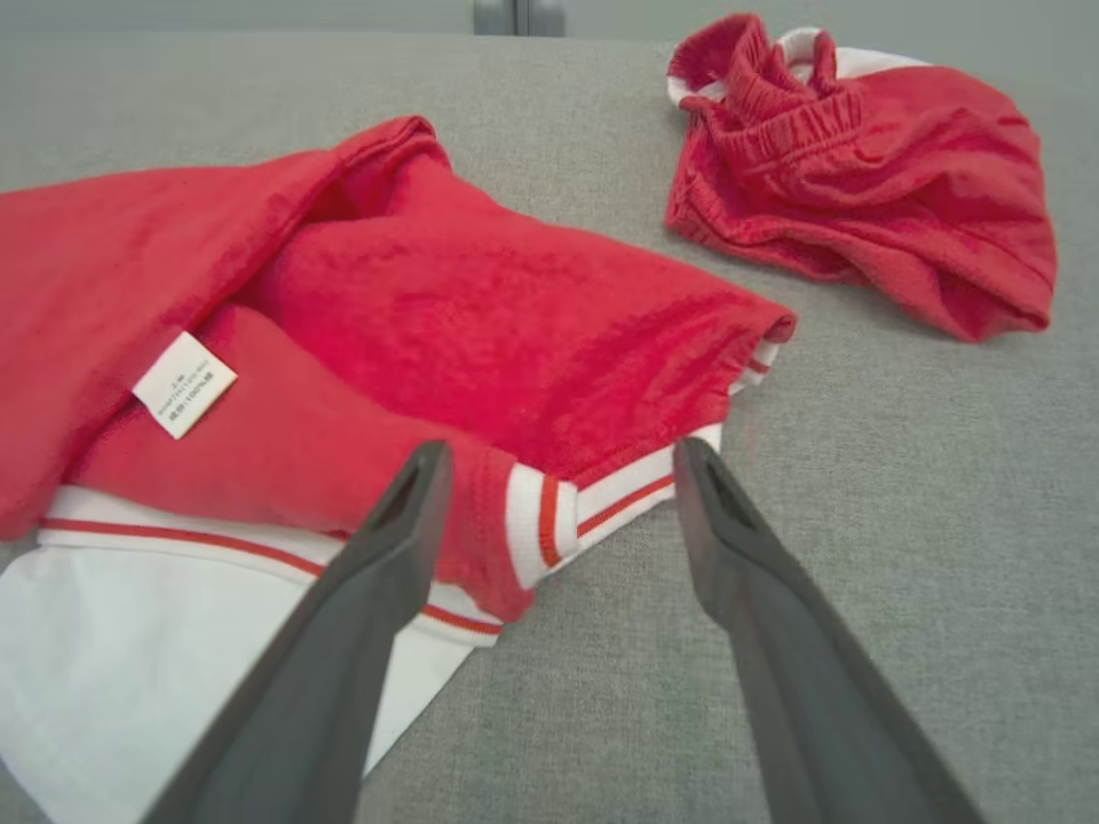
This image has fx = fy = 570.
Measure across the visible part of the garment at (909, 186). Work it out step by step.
Real size ≈ 17.1 cm
Opposite edges: (672, 100), (1053, 238)
Apparent size = sqrt((1053 - 672)^2 + (238 - 100)^2) = 405 px
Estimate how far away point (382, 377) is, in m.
0.198
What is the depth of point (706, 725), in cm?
16.3
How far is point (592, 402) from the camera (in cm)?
18.6
